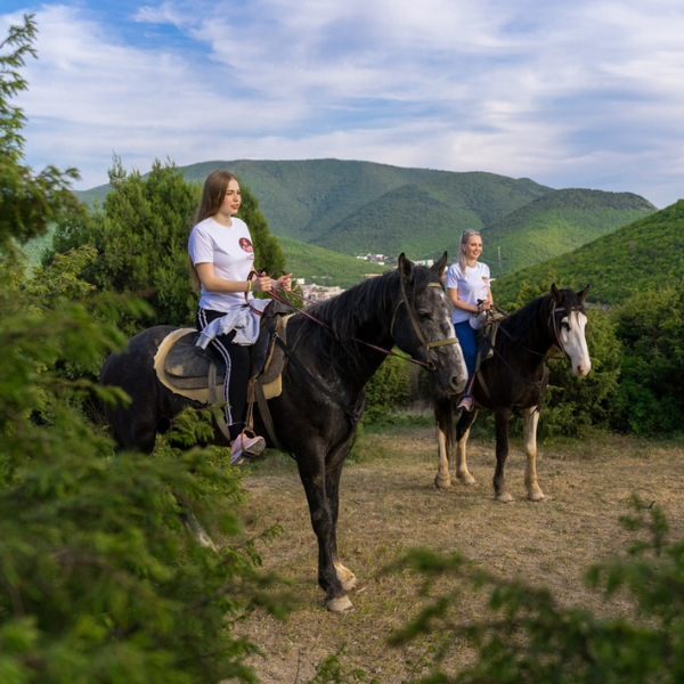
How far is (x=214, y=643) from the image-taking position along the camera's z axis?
168 cm

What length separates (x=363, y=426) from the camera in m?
12.2

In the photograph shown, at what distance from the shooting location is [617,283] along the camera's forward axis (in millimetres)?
22875

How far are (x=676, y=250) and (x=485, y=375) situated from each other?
812 inches

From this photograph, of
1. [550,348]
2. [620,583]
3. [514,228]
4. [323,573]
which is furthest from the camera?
[514,228]

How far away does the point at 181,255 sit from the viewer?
9.95 m

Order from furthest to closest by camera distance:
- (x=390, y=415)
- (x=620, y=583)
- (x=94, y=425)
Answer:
(x=390, y=415) > (x=94, y=425) > (x=620, y=583)

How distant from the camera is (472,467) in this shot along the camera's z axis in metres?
8.98

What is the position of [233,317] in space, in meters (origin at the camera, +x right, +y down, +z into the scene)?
(-0.77, -0.17, 4.48)

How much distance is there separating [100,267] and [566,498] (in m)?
7.44

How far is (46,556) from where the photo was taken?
118 centimetres

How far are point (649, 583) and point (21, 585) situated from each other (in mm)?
1252

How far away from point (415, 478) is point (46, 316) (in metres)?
7.54

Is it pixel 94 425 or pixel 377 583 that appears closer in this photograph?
pixel 377 583

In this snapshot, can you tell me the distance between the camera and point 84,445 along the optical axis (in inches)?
62.7

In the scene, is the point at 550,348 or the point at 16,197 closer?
the point at 16,197

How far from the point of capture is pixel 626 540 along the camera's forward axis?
218 inches

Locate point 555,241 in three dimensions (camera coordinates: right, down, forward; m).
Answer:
(21.10, -9.96, 62.69)

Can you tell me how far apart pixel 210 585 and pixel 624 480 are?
7490mm

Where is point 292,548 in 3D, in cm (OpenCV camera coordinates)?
(-46, 191, 588)

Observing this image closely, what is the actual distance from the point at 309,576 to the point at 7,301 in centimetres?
398

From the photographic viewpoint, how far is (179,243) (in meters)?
10.3

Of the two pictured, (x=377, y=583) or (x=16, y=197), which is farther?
(x=377, y=583)
